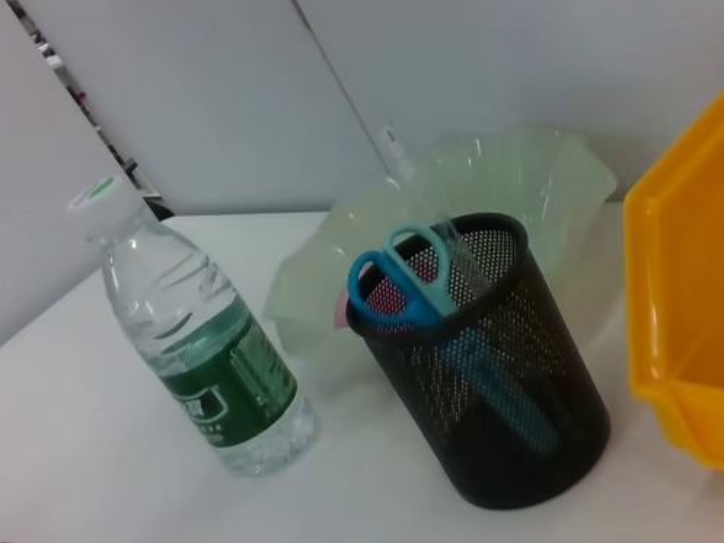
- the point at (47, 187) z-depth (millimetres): 958
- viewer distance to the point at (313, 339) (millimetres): 510
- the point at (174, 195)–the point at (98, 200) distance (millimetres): 588
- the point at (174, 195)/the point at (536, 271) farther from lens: point at (174, 195)
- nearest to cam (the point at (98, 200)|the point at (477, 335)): point at (477, 335)
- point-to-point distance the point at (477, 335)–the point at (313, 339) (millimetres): 183
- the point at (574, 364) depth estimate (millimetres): 375
